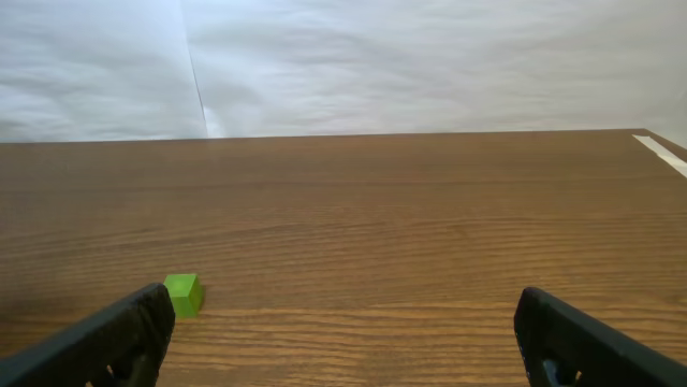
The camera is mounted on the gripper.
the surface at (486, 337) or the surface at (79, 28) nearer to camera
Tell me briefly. That's the surface at (486, 337).
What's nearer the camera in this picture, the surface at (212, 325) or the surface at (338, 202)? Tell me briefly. The surface at (212, 325) is closer to the camera.
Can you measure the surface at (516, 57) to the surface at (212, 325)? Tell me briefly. Close to 59 cm.
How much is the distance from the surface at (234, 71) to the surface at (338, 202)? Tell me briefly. About 30 cm, straight-line.
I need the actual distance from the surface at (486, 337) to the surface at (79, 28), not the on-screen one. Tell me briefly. That's roughly 69 cm.
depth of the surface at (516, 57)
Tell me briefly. Roughly 57 cm from the viewpoint.
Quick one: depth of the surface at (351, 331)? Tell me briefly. The depth is 29 cm.
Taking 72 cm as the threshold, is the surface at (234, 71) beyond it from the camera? no
